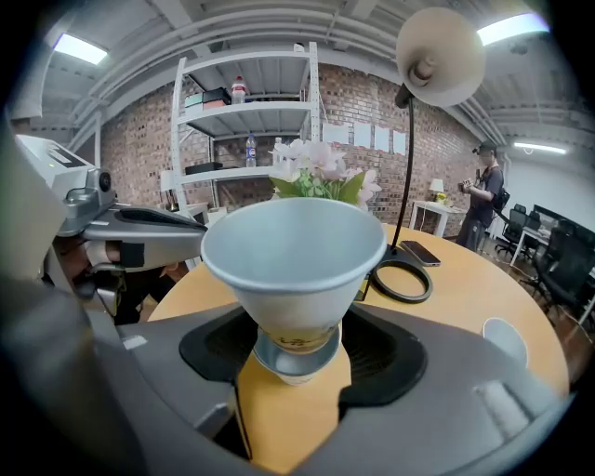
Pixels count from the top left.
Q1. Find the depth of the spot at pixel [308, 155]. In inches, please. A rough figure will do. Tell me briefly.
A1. About 7 inches from the camera.

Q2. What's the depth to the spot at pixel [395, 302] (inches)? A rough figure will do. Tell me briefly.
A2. Close to 8 inches.

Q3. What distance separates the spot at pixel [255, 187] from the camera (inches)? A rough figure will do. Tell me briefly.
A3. 55 inches, roughly.

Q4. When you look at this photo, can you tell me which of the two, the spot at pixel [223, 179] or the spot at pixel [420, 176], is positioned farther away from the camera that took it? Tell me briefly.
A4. The more distant is the spot at pixel [420, 176].

